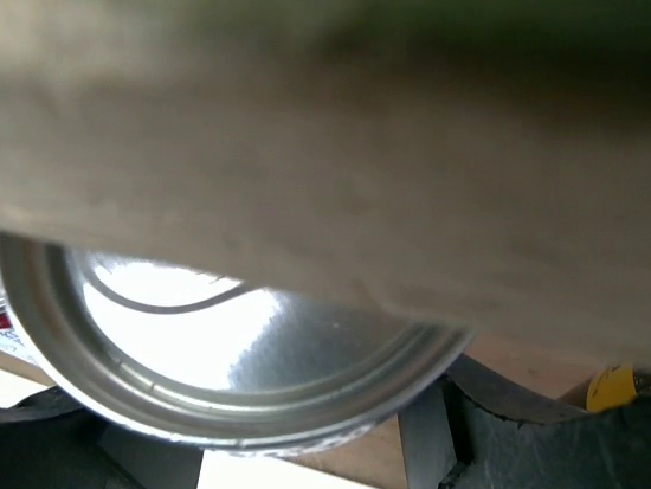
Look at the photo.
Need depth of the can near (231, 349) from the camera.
Approximately 2.8 inches.

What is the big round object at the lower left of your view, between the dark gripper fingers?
It is a metal can, seen end-on.

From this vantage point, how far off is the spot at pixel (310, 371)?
Approximately 2.8 inches.

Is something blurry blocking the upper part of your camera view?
Yes, a blurry brownish surface covers the upper part of the view.

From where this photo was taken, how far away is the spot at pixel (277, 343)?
Approximately 2.8 inches.

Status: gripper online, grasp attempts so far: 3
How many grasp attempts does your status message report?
The status message reports 3 grasp attempts so far.

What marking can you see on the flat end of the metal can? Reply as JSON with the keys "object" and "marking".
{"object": "metal can", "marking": "curved concentric ridges"}

